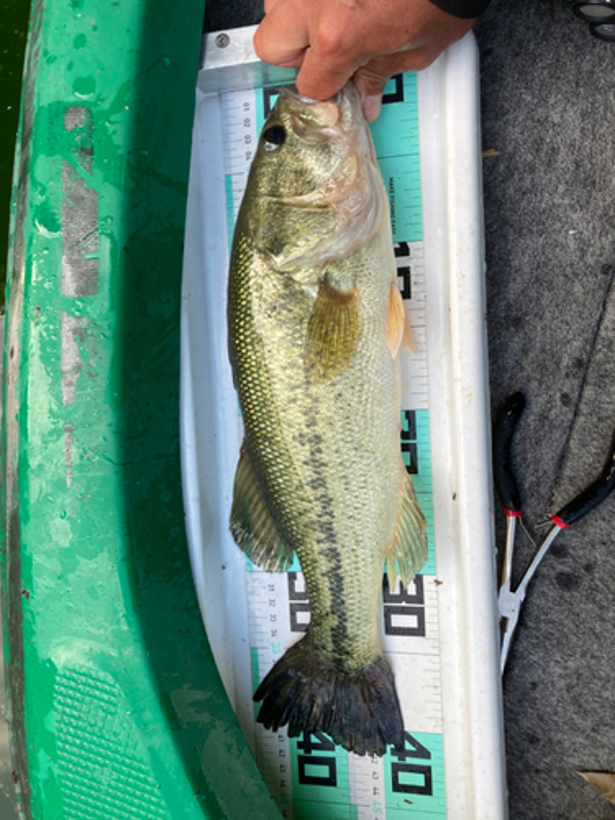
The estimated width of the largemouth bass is 4 inches.
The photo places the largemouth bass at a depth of 19 inches.
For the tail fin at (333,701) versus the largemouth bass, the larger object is the largemouth bass.
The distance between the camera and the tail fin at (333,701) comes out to 20 inches.
